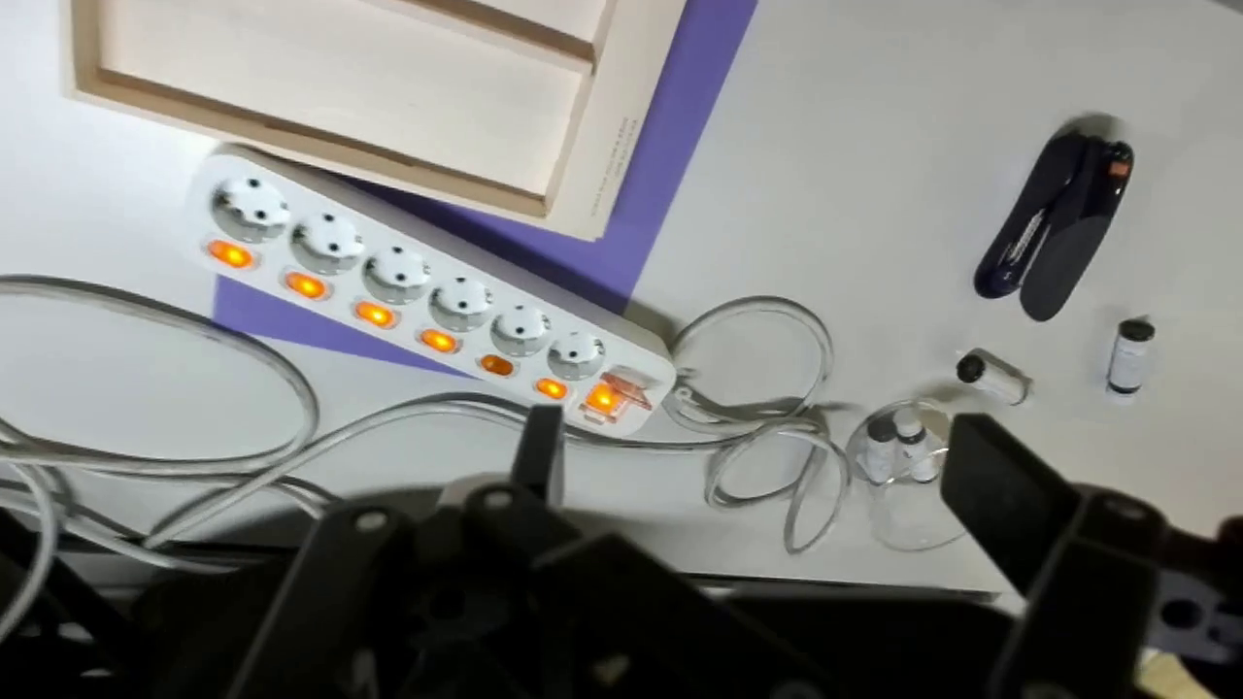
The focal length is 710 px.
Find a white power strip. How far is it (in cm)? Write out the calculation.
Position in the image: (299, 236)
Edge pixels: (189, 189), (667, 393)
Span in the image = sqrt((667 - 189)^2 + (393 - 189)^2) = 520 px
Real span ≈ 32.0 cm
Depth = focal length * real span / span in the image = 710 * 32.0 / 520 = 43.7 cm
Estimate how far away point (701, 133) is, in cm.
45.1
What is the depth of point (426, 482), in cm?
57.3
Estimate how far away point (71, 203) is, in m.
0.409
